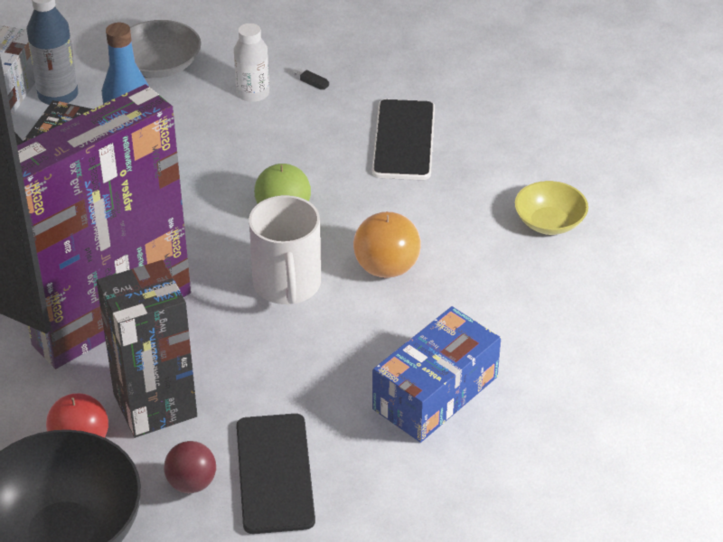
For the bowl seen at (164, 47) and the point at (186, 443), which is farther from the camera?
the bowl seen at (164, 47)
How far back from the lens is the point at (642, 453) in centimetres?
184 cm
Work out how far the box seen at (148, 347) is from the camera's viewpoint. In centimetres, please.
177 cm
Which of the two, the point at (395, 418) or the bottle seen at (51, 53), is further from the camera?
the bottle seen at (51, 53)
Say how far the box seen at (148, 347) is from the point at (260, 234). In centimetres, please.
30 cm
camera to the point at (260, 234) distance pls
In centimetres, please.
202 cm
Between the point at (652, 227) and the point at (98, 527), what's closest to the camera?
the point at (98, 527)
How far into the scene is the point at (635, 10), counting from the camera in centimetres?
245 cm
